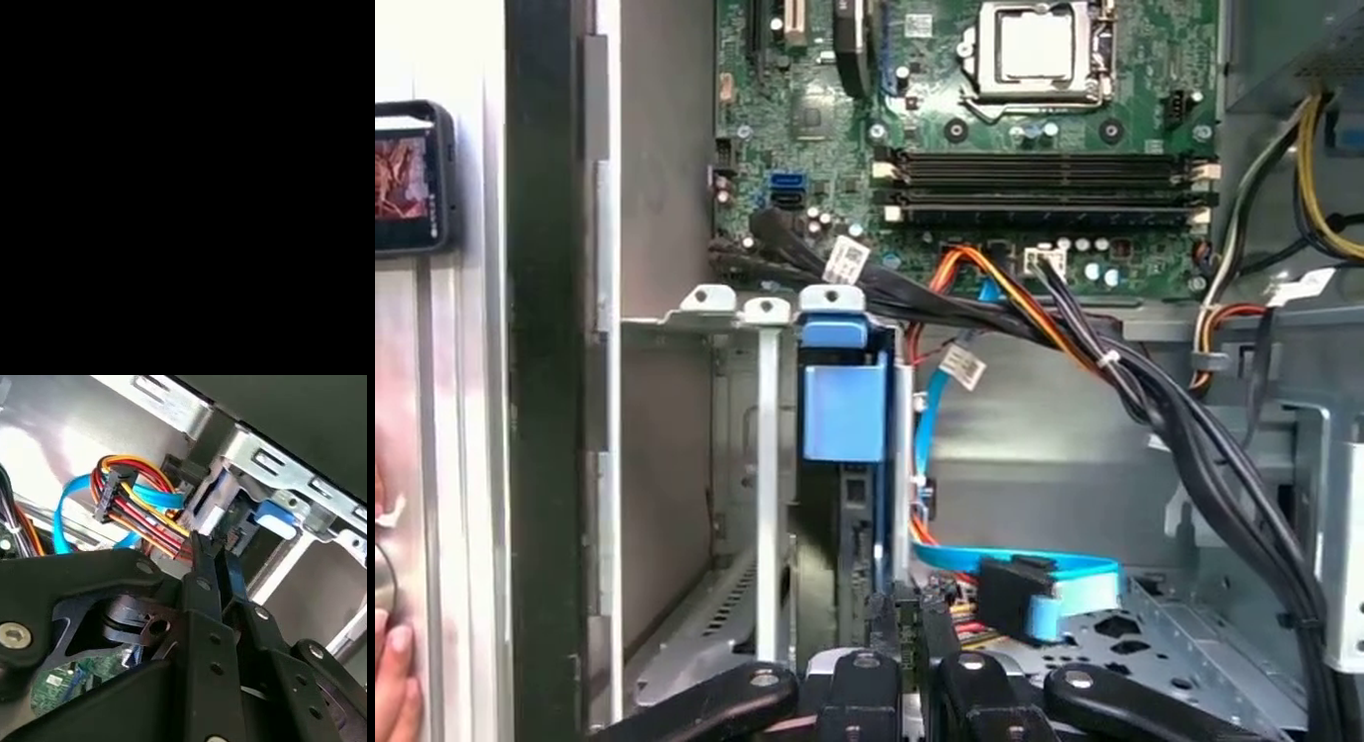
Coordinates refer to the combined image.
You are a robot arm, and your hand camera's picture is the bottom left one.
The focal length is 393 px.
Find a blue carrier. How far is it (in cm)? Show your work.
Location: (272, 518)
Endpoints: (257, 508), (296, 530)
Size in pixels = √((296 - 257)² + (530 - 508)²) = 45 px
Actual size ≈ 1.8 cm
Distance = focal length · actual size / size in pixels = 393 · 1.8 / 45 = 15.7 cm
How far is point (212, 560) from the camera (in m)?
0.147
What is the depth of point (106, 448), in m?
0.291
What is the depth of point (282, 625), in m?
0.265
